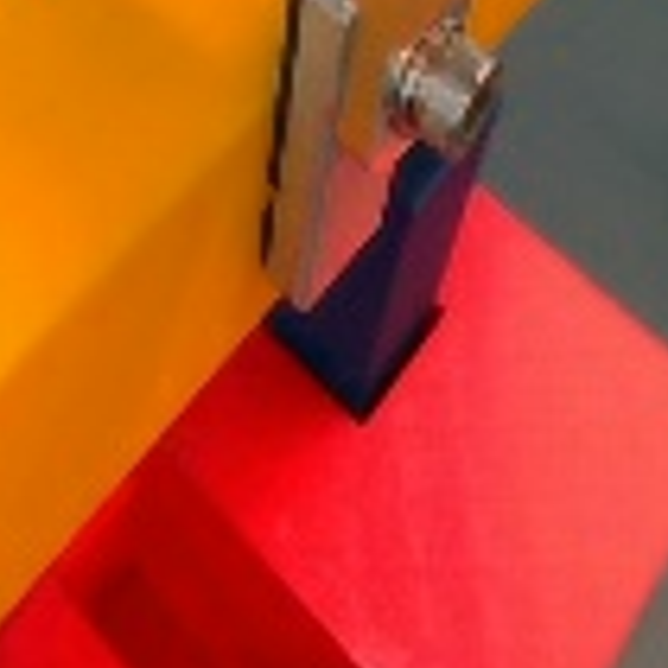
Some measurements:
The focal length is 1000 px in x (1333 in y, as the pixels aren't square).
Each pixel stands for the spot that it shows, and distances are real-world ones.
### distance from the spot at pixel (34, 372) to the spot at pixel (327, 295)? Tell me briefly.
Estimated: 12.4 cm.

### Which has the larger distance to the camera, the spot at pixel (327, 295) or the spot at pixel (34, 372)? Tell me briefly.
The spot at pixel (327, 295) is the more distant one.

### Okay, how far behind the spot at pixel (200, 308) does the spot at pixel (403, 187) sit? Tell me briefly.
Something like 6.6 cm.

### How far does the camera sit from the spot at pixel (601, 620)? Tell me briefly.
Close to 22.4 cm.

### Please tell me the depth of the spot at pixel (270, 213) as seen from the camera. Tell me briefly.
The spot at pixel (270, 213) sits about 13.2 cm away.

### Checking: how far is the spot at pixel (454, 467) from my camera right now? Tell me briefly.
It's about 23.4 cm away.

### Tell me how far it is between the spot at pixel (403, 187) and the spot at pixel (601, 620). Tell me briefly.
I'd say 8.5 cm.

